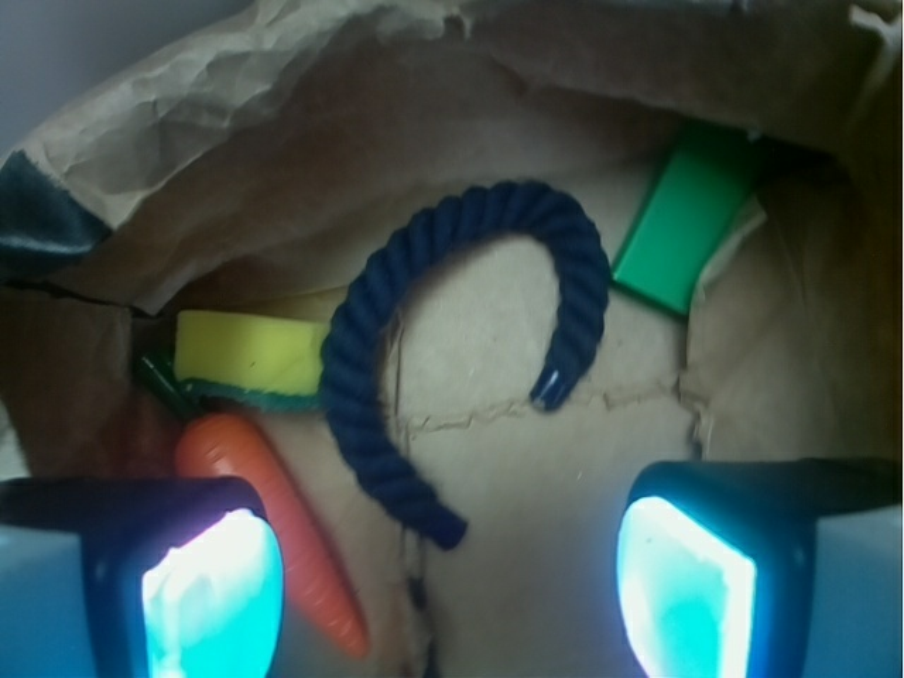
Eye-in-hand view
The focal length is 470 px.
Someone directly in front of the camera, looking back at it, wants to face the orange carrot. Should they turn left or right? -> Right.
If a plate must go to the right of both the yellow sponge and the green block at x=685, y=221 in the image, which one must it go beside, the yellow sponge or the green block at x=685, y=221? -> The green block.
Which sits closer to the frame's left border: the orange carrot or the green block at x=685, y=221? -> The orange carrot.
Which image direction, left or right, takes a centred tool away from the yellow sponge? -> Right.
